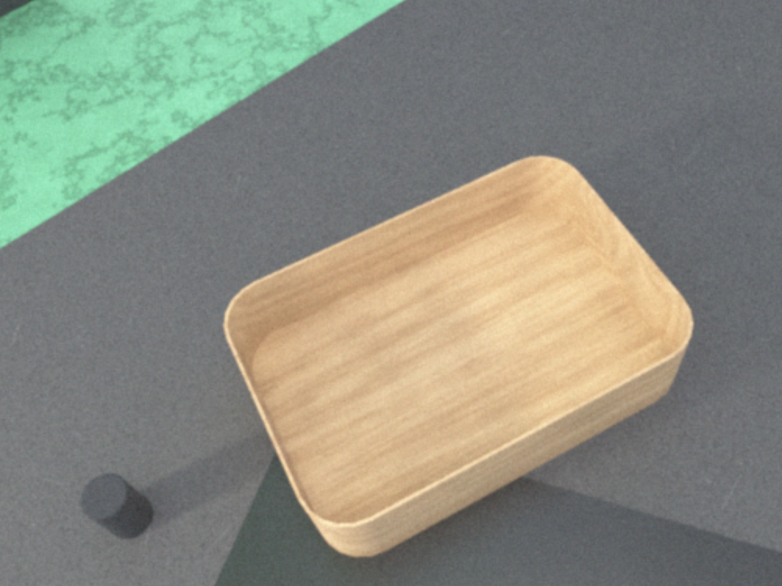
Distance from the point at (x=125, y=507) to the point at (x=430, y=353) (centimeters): 19.8 cm
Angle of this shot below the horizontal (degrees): 57 degrees
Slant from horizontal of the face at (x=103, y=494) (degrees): 0 degrees
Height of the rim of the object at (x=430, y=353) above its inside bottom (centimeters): 5.7 cm
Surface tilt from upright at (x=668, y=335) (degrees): 1 degree
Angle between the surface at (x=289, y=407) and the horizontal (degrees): 0 degrees
